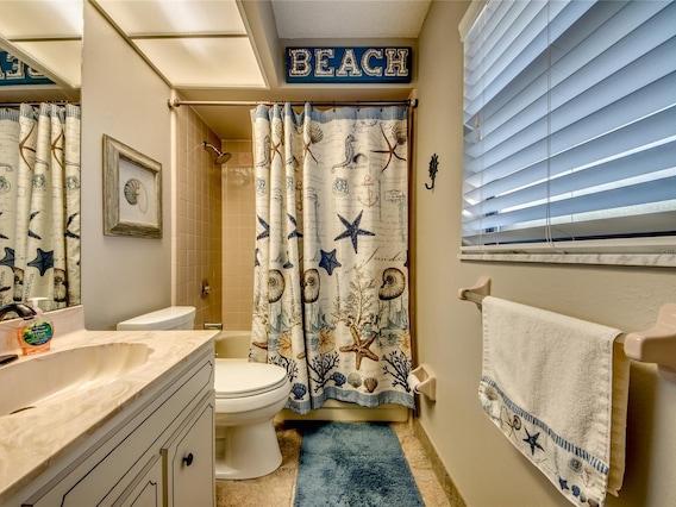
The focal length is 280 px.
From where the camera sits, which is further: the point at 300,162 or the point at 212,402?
the point at 300,162

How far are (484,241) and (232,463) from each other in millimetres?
1505

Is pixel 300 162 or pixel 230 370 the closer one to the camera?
pixel 230 370

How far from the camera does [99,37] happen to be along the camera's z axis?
1141mm

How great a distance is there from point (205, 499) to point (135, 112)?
1.70m

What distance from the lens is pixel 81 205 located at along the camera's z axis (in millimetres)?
1045

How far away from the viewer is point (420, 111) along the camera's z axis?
1.64m

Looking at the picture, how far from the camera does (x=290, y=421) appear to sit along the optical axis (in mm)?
1737

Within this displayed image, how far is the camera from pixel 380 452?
1.51 meters

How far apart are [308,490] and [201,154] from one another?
2190mm

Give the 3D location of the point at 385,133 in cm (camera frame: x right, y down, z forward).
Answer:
(28, -73, 173)

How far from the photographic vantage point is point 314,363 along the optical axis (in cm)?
166

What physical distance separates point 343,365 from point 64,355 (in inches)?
51.3

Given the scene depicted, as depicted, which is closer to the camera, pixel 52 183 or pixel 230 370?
pixel 52 183

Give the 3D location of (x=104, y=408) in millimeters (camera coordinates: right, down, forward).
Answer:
(-416, 275, 475)

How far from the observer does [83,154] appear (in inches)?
41.5

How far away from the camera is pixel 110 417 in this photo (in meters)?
0.47

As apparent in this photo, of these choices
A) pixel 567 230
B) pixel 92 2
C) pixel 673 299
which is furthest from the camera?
pixel 92 2

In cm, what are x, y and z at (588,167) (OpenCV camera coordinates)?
(50, -17, 60)

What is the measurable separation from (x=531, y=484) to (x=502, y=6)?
1.35 m

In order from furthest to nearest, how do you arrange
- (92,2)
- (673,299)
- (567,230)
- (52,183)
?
(92,2), (52,183), (567,230), (673,299)

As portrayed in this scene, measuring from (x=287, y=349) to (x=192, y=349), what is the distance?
901 mm

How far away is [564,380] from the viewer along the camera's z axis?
0.58 meters
